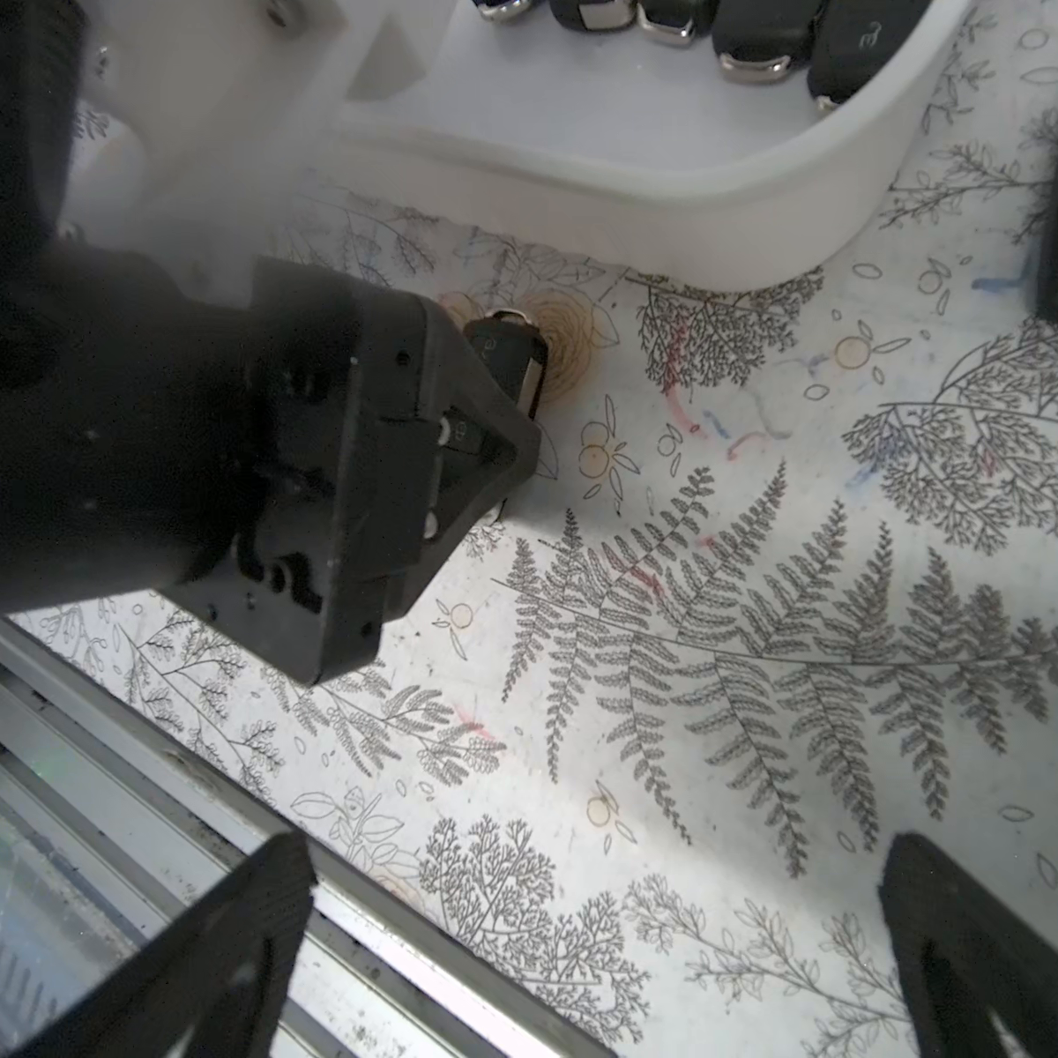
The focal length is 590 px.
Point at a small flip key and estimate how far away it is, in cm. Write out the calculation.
Location: (765, 38)
Edges: (713, 41), (812, 41)
Span in pixels = 812 - 713 = 99 px
Physical span ~ 2.9 cm
Depth = focal length * physical span / span in pixels = 590 * 2.9 / 99 = 17.3 cm
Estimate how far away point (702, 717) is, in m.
0.169
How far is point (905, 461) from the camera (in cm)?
15.9
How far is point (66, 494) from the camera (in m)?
0.085
